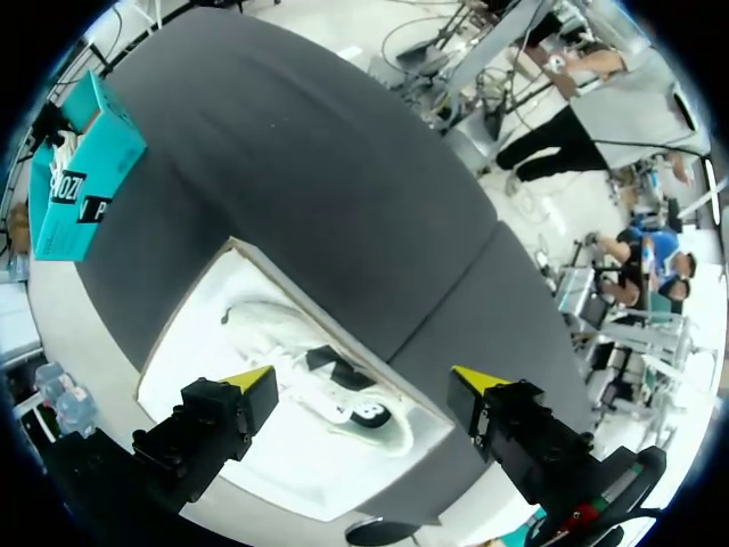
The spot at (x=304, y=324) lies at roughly 29.7 centimeters from the camera.
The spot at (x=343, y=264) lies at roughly 34.4 centimeters from the camera.
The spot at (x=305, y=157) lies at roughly 32.5 centimeters from the camera.
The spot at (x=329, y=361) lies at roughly 28.3 centimeters from the camera.
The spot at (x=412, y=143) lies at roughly 36.2 centimeters from the camera.
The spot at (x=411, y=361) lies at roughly 37.2 centimeters from the camera.
